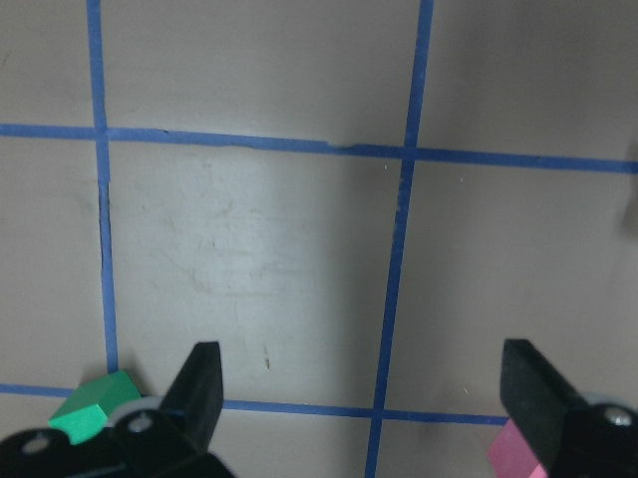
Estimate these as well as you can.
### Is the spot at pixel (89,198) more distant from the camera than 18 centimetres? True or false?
true

